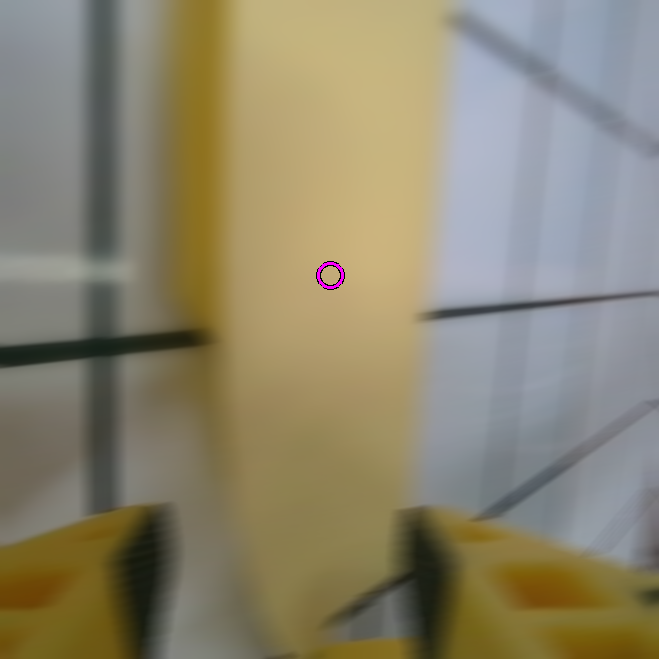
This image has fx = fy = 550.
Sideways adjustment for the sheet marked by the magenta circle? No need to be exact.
right 12 millimetres
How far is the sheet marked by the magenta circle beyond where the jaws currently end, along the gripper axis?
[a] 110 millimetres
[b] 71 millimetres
b
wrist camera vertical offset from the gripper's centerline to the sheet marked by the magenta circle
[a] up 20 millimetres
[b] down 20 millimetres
a
